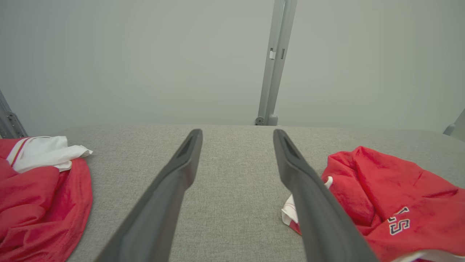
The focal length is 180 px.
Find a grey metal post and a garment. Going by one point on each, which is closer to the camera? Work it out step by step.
Grey metal post: at (274, 61), depth ≈ 63.3 cm
Garment: at (396, 204), depth ≈ 18.3 cm
Compare the depths: 18.3 < 63.3
Closer: garment
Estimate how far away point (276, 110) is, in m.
0.737
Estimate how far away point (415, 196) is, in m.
0.188
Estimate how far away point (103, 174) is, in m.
0.255
